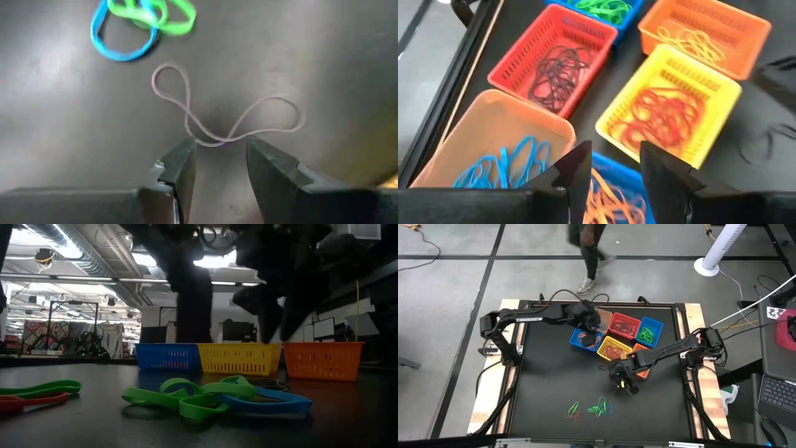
Along the camera's viewing axis, the spot at (770, 126) is 283 millimeters out.
Comparing the spot at (633, 200) and the baskets at (671, 112), the smaller distance from the camera belongs to the spot at (633, 200).
Of the spot at (591, 189) and the spot at (748, 83), the lower depth value goes to the spot at (591, 189).
The distance between the lens and the spot at (603, 175) is 254 millimeters.
The distance of the spot at (770, 126) from the baskets at (671, 112) is about 142 millimeters.
